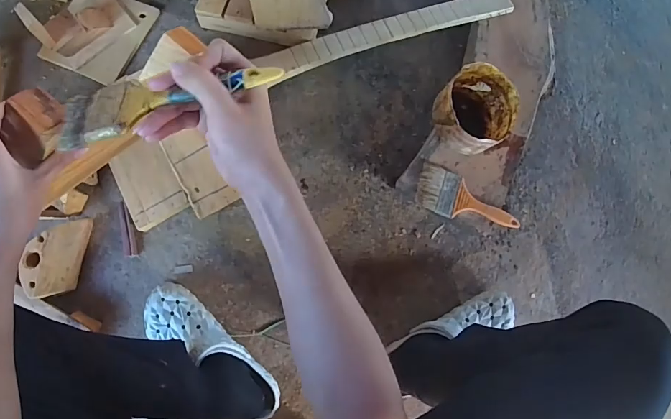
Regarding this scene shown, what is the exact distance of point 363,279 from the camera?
2.535 ft

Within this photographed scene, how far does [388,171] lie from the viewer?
2.563 ft

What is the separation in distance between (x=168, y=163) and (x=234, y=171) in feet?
1.26

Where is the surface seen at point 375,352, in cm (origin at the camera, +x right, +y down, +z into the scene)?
(4.1, 12.8, 39.0)

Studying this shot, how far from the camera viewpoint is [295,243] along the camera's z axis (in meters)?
0.39

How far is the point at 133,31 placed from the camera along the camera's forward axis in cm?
76.5

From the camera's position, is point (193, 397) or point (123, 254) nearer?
point (193, 397)

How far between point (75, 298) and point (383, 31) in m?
0.75

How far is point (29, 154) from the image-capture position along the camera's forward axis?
13.95 inches

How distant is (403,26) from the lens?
29.21 inches

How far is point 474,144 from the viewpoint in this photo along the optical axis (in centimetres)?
64.4

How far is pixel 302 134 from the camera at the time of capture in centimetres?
77.5

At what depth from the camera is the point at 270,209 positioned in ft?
1.25

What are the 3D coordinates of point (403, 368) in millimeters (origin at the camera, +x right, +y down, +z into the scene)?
(102, 209, 571)

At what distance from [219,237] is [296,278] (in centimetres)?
39.5

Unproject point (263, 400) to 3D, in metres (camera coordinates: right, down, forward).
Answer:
(-0.105, 0.306, 0.661)

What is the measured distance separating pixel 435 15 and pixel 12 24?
2.998 feet

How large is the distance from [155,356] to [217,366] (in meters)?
0.11

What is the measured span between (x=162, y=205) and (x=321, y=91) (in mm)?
350
